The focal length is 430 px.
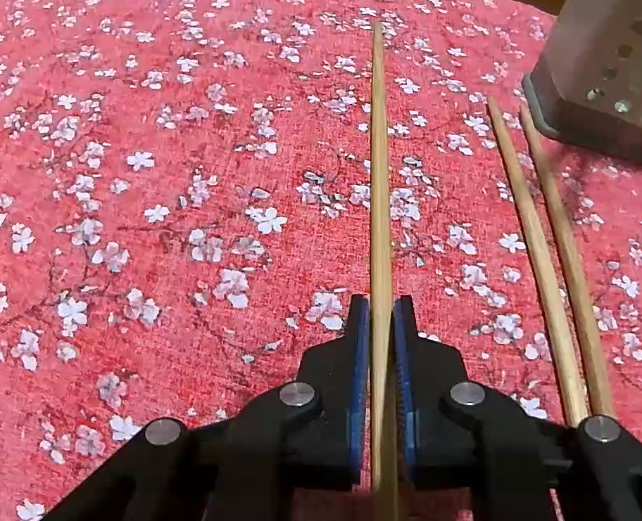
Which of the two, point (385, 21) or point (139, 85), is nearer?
point (139, 85)

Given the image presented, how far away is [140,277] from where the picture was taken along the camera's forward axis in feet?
0.427

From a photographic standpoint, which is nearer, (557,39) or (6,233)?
(6,233)

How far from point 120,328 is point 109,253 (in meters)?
0.027

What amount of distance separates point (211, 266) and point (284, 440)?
7.6 cm

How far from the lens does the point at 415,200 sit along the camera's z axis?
0.522 ft

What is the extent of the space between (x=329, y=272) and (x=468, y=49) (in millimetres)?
175

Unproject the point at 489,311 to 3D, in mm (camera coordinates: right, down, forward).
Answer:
(56, 18, 138)

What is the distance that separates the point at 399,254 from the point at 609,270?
0.093 meters

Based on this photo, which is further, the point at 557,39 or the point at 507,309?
the point at 557,39

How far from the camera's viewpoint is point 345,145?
170 mm

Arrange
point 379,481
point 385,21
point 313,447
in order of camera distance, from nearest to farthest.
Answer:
point 313,447
point 379,481
point 385,21

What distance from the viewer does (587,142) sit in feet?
0.625

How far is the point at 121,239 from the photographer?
0.136 m

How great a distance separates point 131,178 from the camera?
149 millimetres

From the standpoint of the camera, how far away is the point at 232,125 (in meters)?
0.169

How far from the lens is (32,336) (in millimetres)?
114

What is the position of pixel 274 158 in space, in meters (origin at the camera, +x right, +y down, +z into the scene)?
(-0.018, -0.038, 0.162)

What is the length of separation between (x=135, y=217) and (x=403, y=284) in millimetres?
94

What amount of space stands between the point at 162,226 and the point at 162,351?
44 millimetres

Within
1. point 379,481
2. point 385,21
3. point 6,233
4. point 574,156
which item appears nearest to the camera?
point 379,481

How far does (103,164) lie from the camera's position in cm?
15.1

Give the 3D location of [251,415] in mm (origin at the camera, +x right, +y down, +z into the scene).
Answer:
(-13, 28, 75)
